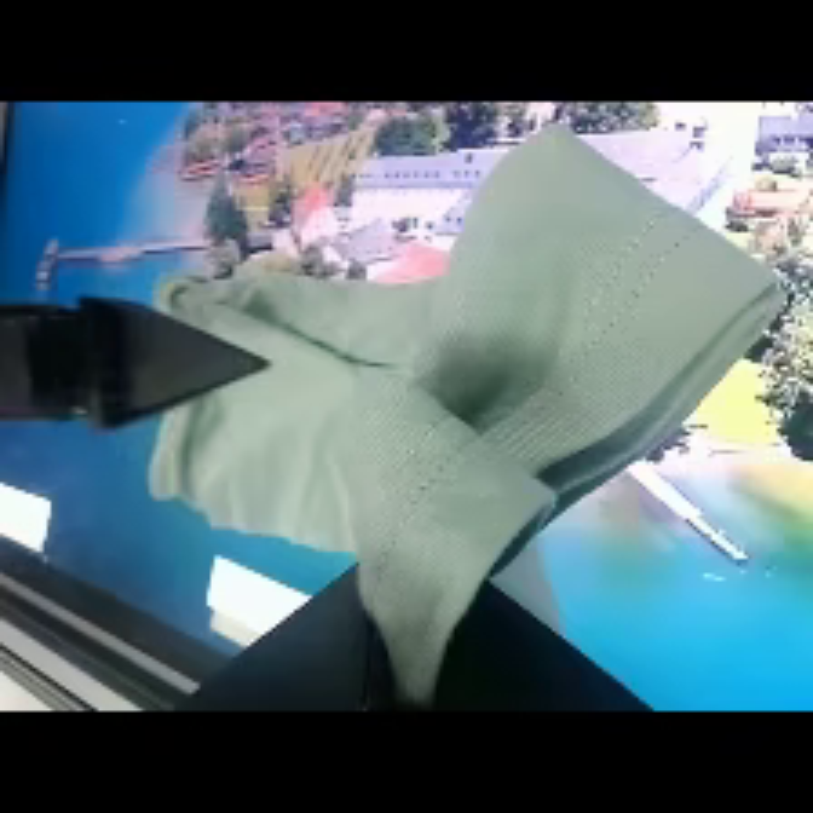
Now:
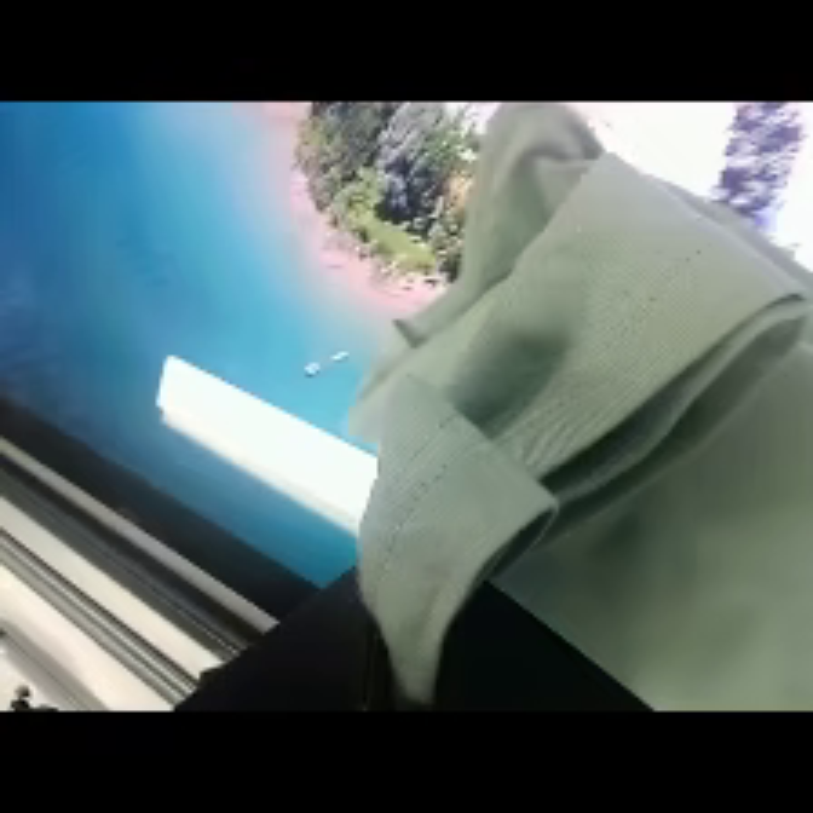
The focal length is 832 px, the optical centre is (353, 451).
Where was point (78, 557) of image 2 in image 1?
[81, 678]
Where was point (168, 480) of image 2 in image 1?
[151, 604]
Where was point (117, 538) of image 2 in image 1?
[113, 659]
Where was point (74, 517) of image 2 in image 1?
[80, 646]
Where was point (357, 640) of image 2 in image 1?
on the gripper
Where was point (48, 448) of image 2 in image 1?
[62, 591]
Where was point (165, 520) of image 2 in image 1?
[149, 638]
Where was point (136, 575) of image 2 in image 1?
[126, 686]
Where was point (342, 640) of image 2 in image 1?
on the gripper
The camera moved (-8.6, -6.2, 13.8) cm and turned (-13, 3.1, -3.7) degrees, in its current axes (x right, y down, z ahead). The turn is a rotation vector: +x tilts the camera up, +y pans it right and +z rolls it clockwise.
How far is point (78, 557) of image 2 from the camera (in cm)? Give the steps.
In image 1: (81, 678)
Lens distortion: small
Corrected for the turn = (81, 678) rotated by (13, -3.1, 3.7) degrees = (32, 467)
Parallax in y = 467 − 557 = -90 px
Pixels from centre = 467 − 451 = 16 px
Depth = (focal length × move down − pixels from centre × move ahead) ÷ parallax = (832 × (-6.2) − 16 × 13.8) ÷ (-90) = (-5158.4 − 220.8) ÷ (-90) = -5379.2 ÷ (-90) = 59.8 cm
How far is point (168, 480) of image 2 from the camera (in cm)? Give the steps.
In image 1: (151, 604)
Lens distortion: small
Corrected for the turn = (151, 604) rotated by (13, -3.1, 3.7) degrees = (102, 400)
Parallax in y = 400 − 480 = -80 px
Pixels from centre = 400 − 451 = -51 px
Depth = (focal length × move down − pixels from centre × move ahead) ÷ parallax = (832 × (-6.2) − (-51) × 13.8) ÷ (-80) = (-5158.4 − (-703.8)) ÷ (-80) = -4454.6 ÷ (-80) = 55.7 cm
